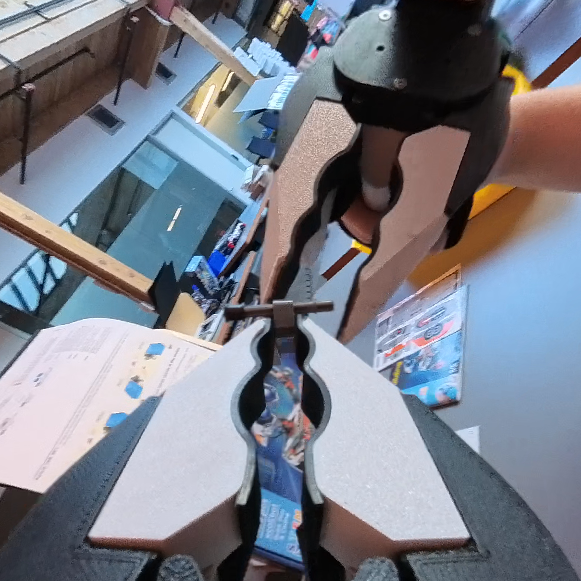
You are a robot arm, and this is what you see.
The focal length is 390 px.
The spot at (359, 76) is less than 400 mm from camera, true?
yes
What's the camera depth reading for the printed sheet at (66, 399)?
523 mm
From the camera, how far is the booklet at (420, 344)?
555 mm
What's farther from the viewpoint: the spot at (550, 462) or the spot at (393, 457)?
the spot at (550, 462)
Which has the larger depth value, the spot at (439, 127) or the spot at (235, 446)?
the spot at (439, 127)
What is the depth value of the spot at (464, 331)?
499 mm
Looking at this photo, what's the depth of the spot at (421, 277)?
665 mm
